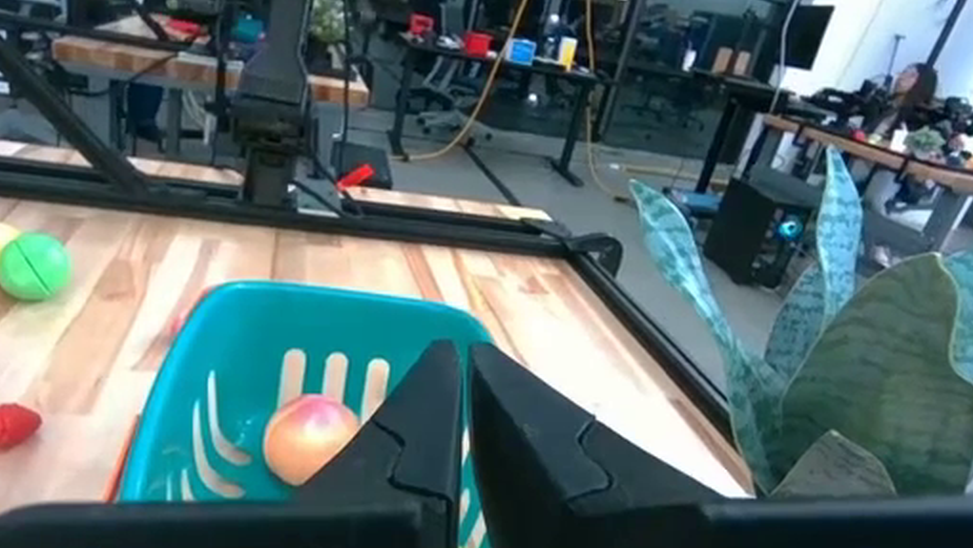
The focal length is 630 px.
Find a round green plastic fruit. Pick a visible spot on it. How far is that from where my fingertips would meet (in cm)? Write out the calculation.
Where the fingertips would meet: pixel (473, 369), depth ~ 10.9 cm
Round green plastic fruit: pixel (33, 260), depth ~ 56.0 cm
Forward = object depth - fingertip depth = 56.0 - 10.9 = 45.1 cm
Right of the fingertips ~ -35.3 cm
Down from the fingertips ~ -2.1 cm
Distance = sqrt(forward**2 + right**2 + down**2) = sqrt(45.1**2 + (-35.3)**2 + (-2.1)**2) = 57.3 cm
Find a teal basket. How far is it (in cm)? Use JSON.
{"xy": [279, 340], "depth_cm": 45.9}
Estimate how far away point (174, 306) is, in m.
0.615
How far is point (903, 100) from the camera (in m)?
3.138
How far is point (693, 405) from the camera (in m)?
0.635
